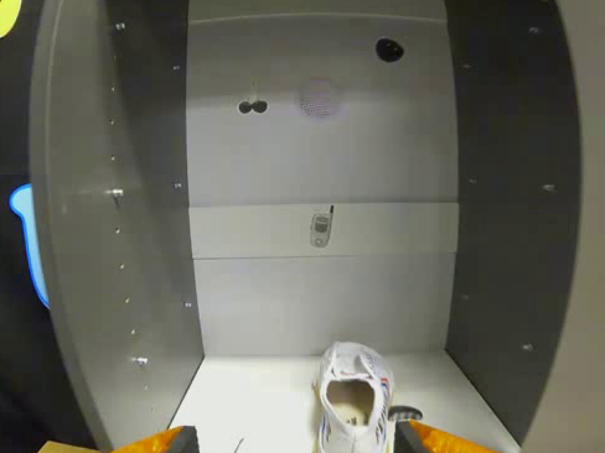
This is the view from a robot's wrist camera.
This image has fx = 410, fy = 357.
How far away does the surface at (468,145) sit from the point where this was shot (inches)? 17.3
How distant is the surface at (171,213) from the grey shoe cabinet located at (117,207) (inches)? 5.5
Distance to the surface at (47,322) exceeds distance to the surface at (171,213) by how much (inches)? 6.7
